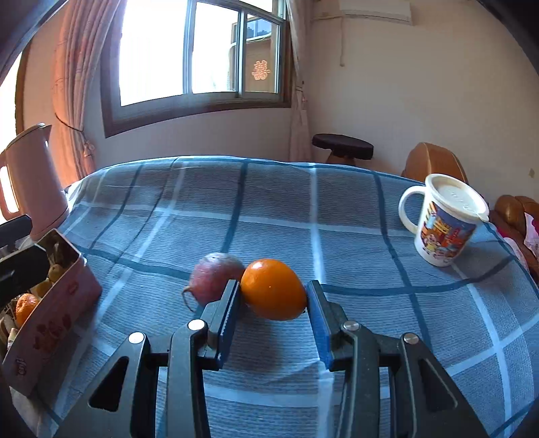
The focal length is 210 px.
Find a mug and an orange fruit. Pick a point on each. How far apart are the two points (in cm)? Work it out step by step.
Mug: pixel (444, 239), depth ~ 18.6 cm
Orange fruit: pixel (272, 288), depth ~ 10.7 cm
Gap in the image plane ~ 21.0 cm
Depth gap = 18.6 - 10.7 = 7.9 cm
Distance = sqrt(gap in the image plane**2 + depth gap**2) = sqrt(21.0**2 + 7.9**2) = 22.4 cm
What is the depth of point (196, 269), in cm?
15.7
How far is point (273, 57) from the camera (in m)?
1.614
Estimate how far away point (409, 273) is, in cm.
20.3
